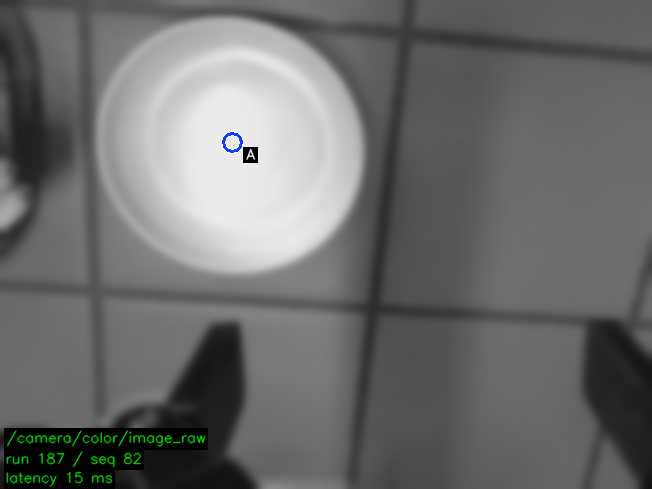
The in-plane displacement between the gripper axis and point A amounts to 12.6 cm to the left and 1.9 cm up.
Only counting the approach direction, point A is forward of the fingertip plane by 29.5 cm.
